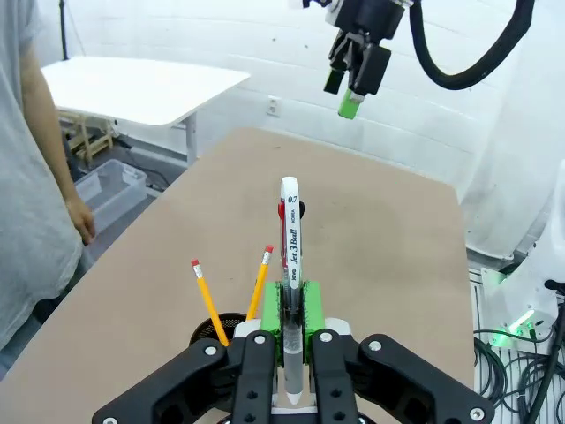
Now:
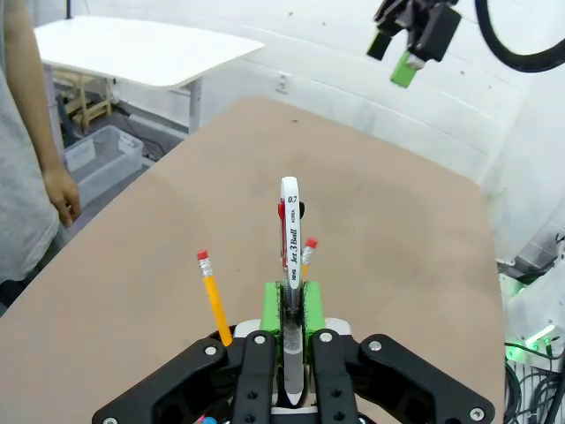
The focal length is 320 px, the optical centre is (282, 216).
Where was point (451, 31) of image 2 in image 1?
[382, 68]
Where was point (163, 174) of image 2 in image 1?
[167, 206]
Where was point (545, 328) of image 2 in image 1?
[525, 313]
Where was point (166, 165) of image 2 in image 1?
[169, 198]
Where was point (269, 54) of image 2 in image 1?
[258, 80]
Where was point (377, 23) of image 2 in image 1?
[330, 61]
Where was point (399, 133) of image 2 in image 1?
[387, 144]
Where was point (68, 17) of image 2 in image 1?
[65, 58]
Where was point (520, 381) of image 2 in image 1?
[506, 365]
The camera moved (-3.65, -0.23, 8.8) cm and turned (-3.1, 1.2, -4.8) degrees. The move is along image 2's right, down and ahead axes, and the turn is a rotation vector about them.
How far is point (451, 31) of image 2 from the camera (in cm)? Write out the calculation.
Match in image 1: (382, 68)
Lens distortion: too large to triangulate
Depth ~ 23.1 cm
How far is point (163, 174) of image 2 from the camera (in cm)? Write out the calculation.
Match in image 1: (167, 206)
Lens distortion: too large to triangulate
Depth ~ 46.2 cm
